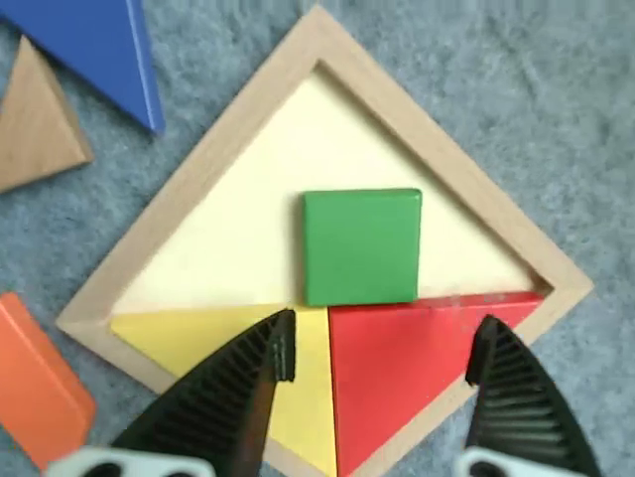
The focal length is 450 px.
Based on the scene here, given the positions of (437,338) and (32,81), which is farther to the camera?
(437,338)

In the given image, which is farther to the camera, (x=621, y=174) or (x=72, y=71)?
(x=621, y=174)

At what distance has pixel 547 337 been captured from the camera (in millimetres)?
157

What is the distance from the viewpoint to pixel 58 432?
0.146 metres

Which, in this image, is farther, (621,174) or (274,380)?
(621,174)

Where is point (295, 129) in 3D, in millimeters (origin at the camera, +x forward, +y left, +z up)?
(130, 10, 32)

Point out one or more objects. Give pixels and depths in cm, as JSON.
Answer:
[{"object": "yellow triangle", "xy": [307, 397], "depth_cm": 14.8}, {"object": "red triangle", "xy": [406, 368], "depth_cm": 14.7}, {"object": "parallelogram", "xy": [36, 383], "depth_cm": 14.1}, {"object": "square wooden tray", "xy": [451, 150], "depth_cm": 12.8}]

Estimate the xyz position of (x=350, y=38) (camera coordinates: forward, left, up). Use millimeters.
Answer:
(118, -6, 53)

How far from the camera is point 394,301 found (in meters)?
0.139

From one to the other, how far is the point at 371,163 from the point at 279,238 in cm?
3.6

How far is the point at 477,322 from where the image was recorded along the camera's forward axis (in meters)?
0.144

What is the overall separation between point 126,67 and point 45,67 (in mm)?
23

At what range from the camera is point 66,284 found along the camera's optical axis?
0.142 metres

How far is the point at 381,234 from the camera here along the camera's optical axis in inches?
5.24

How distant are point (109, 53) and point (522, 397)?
0.125 m

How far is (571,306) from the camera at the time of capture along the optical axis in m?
0.144

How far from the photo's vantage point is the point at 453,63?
129 mm

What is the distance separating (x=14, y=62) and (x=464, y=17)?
12.5 cm
